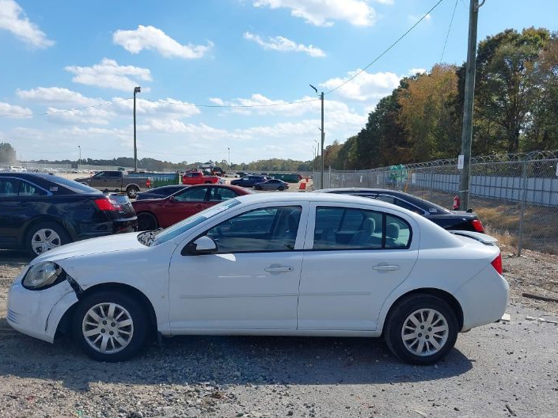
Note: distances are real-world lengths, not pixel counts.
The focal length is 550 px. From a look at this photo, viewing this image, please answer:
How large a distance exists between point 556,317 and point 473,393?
10.2 ft

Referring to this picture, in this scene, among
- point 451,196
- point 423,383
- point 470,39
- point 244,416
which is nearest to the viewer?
point 244,416

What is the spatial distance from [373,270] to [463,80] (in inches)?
1750

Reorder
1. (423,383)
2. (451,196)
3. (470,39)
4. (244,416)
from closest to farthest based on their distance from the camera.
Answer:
1. (244,416)
2. (423,383)
3. (470,39)
4. (451,196)

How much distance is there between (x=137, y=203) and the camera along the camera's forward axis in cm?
1403

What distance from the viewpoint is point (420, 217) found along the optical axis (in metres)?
5.45

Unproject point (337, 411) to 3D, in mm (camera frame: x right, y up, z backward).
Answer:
(450, -1555, -4194)

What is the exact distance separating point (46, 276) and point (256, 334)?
79.4 inches

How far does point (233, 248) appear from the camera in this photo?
5099 millimetres

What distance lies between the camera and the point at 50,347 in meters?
5.23

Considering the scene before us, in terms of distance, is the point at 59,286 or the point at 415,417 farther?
the point at 59,286

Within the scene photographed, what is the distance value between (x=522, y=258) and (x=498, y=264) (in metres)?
7.11

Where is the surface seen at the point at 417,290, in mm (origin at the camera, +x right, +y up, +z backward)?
(1306, -767, -5202)

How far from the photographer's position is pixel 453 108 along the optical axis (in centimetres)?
5146

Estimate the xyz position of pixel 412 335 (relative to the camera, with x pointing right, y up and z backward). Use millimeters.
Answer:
(1258, -1189, -5173)

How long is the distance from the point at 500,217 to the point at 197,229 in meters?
16.5

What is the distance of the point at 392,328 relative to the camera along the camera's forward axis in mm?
5146

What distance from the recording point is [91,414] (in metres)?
3.97

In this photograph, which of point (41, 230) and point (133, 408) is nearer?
point (133, 408)

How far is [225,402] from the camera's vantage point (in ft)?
14.0

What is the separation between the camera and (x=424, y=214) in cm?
1042

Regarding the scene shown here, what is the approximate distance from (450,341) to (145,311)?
9.44 ft

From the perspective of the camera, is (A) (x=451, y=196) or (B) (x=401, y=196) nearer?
(B) (x=401, y=196)
